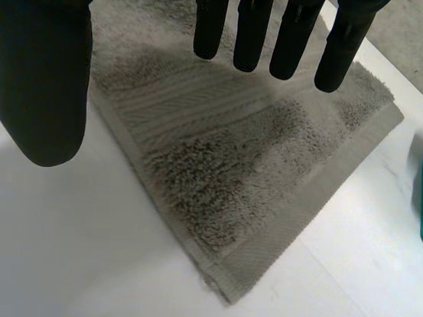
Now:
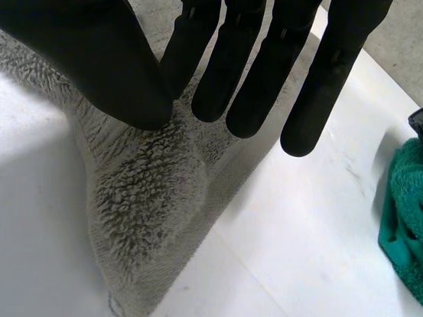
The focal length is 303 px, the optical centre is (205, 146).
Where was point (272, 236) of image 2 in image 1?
[328, 224]
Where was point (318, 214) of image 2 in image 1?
[364, 206]
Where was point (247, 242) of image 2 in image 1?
[307, 227]
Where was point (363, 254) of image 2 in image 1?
[409, 246]
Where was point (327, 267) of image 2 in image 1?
[378, 255]
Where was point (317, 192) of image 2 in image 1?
[361, 186]
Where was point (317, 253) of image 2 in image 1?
[368, 242]
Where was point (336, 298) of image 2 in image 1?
[389, 284]
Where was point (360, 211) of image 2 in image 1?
[401, 206]
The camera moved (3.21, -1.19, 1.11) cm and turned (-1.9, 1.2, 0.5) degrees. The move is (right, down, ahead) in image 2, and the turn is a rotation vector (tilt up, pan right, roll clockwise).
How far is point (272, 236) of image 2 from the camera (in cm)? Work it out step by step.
Match in image 1: (328, 224)
Lens distortion: small
Without the rotation = (328, 224) rotated by (1.9, -1.2, -0.5) degrees = (320, 212)
Shift in x = 320 - 272 = 48 px
Pixels from centre = 320 - 205 = 115 px
Depth = (focal length * move right - pixels from centre * move ahead) / shift = (303 * 3.21 - 115 * 1.11) / 48 = (972.63 - 127.65) / 48 = 844.98 / 48 = 17.6 cm
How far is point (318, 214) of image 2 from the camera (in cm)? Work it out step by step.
Match in image 1: (364, 206)
Lens distortion: small
Without the rotation = (364, 206) rotated by (1.9, -1.2, -0.5) degrees = (356, 194)
Shift in x = 356 - 318 = 38 px
Pixels from centre = 356 - 205 = 151 px
Depth = (focal length * move right - pixels from centre * move ahead) / shift = (303 * 3.21 - 151 * 1.11) / 38 = (972.63 - 167.61) / 38 = 805.02 / 38 = 21.2 cm
